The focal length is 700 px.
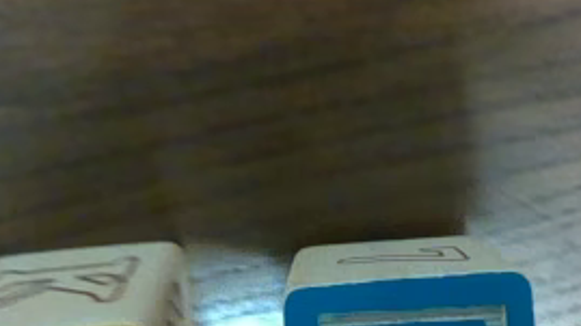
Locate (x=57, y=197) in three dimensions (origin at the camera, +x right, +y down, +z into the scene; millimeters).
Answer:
(-36, 5, 116)

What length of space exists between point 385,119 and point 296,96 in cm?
1.5

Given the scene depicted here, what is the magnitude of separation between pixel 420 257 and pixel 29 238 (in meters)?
0.063

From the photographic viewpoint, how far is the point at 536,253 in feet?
0.387

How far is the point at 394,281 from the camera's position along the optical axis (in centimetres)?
8.2

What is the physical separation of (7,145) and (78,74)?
16 mm

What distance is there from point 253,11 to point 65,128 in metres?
0.034

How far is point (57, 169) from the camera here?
0.378ft

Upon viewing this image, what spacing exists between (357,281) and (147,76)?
4.9 cm

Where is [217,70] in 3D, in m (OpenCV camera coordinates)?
(-0.011, -0.014, 0.112)

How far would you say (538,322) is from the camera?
12.1cm

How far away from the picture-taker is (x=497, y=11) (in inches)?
4.30

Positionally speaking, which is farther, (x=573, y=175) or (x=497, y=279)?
(x=573, y=175)

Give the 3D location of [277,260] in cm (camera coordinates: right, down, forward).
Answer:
(-0.2, 1.6, 11.8)

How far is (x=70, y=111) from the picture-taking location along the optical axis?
0.113 meters

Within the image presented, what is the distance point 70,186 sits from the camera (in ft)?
0.380

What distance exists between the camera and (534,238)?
0.117 m

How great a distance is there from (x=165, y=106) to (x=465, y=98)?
0.048 metres

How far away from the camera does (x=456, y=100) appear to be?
0.368 feet

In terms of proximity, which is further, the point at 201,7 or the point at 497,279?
the point at 201,7
